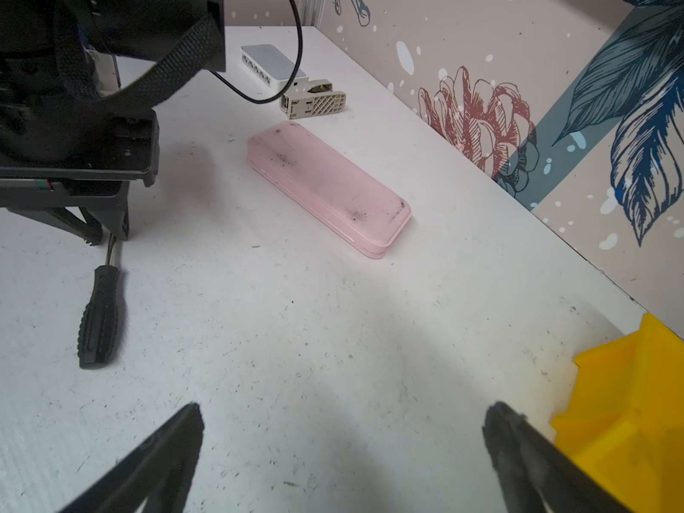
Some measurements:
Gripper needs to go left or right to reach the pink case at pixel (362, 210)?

right

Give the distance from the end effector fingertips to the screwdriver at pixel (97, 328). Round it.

20cm

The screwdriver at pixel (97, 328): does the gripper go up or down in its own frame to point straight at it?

down

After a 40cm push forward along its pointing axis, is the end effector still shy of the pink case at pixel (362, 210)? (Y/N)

N

